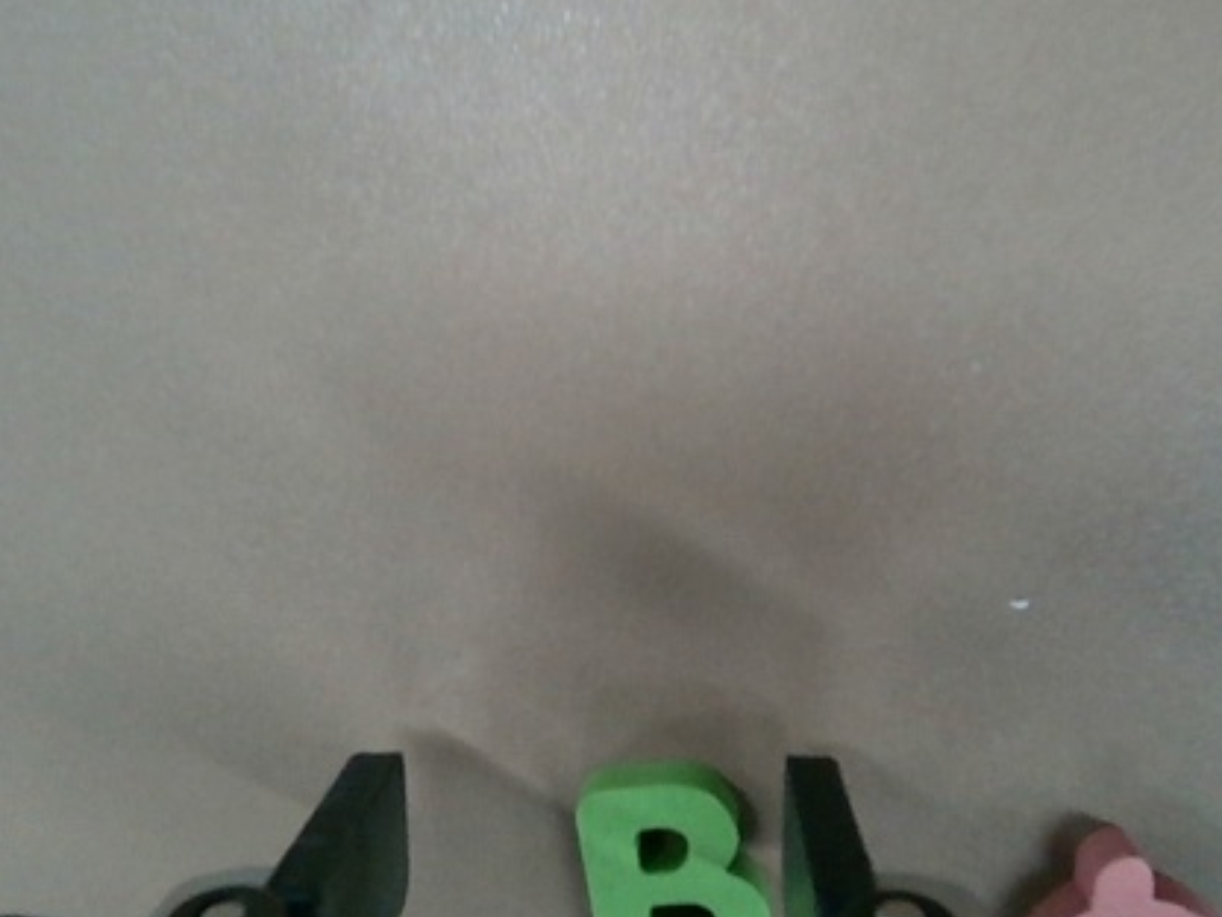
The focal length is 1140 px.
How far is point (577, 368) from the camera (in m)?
0.157
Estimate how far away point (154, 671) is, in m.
0.170
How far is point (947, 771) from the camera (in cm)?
16.1
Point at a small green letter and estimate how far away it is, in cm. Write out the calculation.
Position in the image: (682, 909)
Edges: (587, 890), (746, 861)
Apparent size = √((746 − 587)² + (890 − 861)²) = 162 px
True size ≈ 2.3 cm
Distance = focal length × true size ÷ apparent size = 1140 × 2.3 ÷ 162 = 16.2 cm
